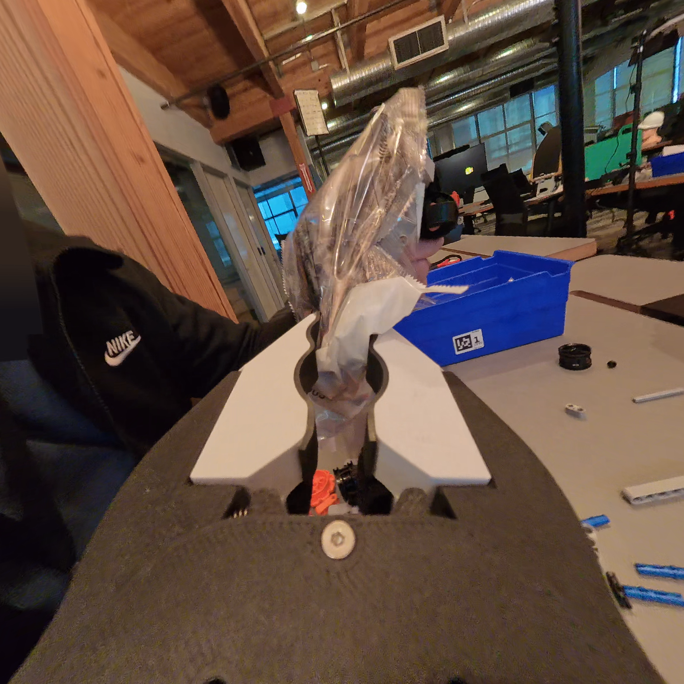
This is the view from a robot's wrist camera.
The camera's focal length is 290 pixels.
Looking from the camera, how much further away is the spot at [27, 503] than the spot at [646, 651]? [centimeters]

6.6 centimetres.

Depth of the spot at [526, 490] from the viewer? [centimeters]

6.1 centimetres.

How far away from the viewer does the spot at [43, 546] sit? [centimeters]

20.6 centimetres.

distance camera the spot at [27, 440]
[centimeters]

22.4 centimetres.

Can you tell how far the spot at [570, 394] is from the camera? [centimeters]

30.2 centimetres.

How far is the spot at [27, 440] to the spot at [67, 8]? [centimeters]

75.8 centimetres.

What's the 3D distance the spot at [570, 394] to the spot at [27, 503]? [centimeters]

47.9 centimetres.

